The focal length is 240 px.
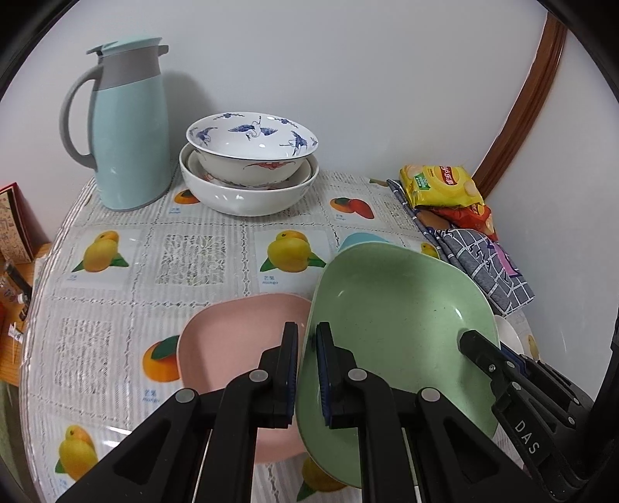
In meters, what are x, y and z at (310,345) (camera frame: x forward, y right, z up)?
(0.114, 0.003, -0.038)

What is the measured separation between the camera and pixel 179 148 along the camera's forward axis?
1.140 feet

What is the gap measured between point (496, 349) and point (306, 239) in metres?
0.249

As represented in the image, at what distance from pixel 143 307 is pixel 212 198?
143mm

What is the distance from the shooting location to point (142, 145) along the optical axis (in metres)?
0.217

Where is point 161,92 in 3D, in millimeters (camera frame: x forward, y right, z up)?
(199, -185, 228)

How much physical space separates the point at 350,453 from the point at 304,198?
351 millimetres

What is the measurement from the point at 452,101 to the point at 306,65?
0.350 metres

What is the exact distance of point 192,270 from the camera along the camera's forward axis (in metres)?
0.240

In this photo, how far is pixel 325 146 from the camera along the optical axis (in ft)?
1.402

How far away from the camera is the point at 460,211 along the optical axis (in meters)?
0.442

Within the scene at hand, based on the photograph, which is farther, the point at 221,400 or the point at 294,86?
the point at 294,86

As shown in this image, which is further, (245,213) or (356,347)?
(245,213)

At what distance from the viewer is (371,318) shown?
152mm

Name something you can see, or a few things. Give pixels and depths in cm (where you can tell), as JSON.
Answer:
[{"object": "checked cloth", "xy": [488, 263]}, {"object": "fruit-print tablecloth", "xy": [116, 310], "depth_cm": 18.5}, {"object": "light blue jug", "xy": [128, 136], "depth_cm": 19.2}, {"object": "pink plate", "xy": [232, 333], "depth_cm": 20.4}, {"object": "pale green plate", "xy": [399, 310], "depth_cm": 16.0}]

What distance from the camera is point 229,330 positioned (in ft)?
0.669

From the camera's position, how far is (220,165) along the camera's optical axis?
23.9cm
